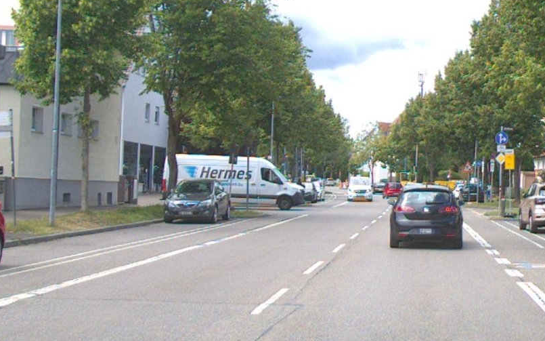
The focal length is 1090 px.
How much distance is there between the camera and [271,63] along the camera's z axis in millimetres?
46239

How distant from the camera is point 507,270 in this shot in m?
18.6

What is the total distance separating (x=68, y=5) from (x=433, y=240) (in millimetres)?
14270

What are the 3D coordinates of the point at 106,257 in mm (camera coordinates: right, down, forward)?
(-3196, 1620, 22059)

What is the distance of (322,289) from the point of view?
15.5m

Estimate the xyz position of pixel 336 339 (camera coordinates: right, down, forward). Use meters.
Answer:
(0.62, 1.56, 10.57)

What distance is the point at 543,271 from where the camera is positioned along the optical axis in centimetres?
1862

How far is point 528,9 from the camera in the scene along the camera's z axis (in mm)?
28594

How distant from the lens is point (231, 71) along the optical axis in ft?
138

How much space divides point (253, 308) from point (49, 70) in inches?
839

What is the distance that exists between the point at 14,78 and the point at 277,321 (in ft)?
92.8

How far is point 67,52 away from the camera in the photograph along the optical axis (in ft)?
108

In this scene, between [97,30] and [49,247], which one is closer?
[49,247]

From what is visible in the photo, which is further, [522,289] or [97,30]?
[97,30]

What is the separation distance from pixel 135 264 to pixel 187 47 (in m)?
23.8

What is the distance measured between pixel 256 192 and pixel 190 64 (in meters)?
14.8

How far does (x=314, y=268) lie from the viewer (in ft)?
63.7

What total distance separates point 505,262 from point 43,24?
58.6 ft

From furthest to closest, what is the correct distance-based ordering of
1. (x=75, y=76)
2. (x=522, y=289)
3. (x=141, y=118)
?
(x=141, y=118) > (x=75, y=76) > (x=522, y=289)

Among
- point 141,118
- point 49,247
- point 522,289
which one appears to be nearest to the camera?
point 522,289

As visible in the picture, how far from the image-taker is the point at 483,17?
7172cm

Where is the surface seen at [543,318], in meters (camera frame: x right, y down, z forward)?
(3.03, 1.59, 12.00)
